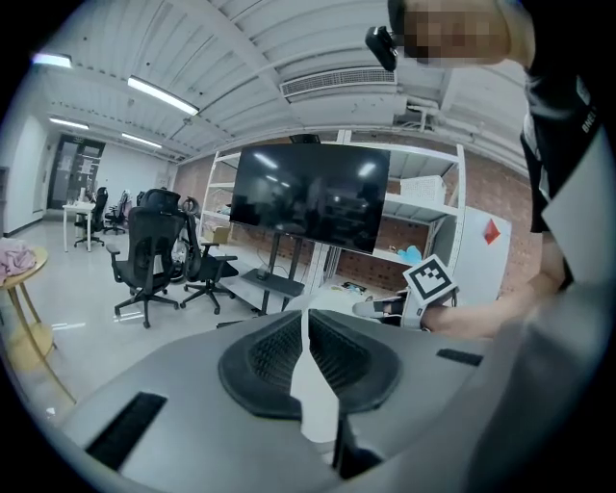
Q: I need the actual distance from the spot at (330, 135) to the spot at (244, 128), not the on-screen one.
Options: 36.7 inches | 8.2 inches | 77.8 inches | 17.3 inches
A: 77.8 inches
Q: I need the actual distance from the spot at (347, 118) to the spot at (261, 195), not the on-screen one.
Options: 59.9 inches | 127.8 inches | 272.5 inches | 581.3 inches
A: 59.9 inches
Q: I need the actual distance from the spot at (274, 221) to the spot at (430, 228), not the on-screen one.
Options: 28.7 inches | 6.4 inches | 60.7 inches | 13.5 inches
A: 60.7 inches
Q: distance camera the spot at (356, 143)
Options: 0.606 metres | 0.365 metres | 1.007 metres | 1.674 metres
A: 1.007 metres
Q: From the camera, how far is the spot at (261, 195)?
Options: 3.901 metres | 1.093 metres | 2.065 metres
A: 1.093 metres
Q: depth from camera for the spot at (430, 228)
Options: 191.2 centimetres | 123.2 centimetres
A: 123.2 centimetres
